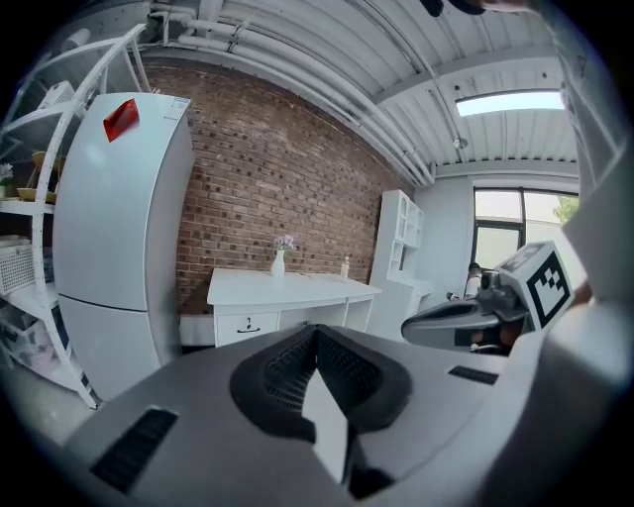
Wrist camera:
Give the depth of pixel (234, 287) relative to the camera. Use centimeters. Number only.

71.9

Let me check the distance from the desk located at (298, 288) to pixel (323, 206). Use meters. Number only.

0.914

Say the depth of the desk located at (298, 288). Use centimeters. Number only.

92.3

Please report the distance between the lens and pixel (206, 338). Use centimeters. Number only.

94.7

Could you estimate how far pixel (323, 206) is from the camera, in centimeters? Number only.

147.9

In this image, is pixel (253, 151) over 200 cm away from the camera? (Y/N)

N

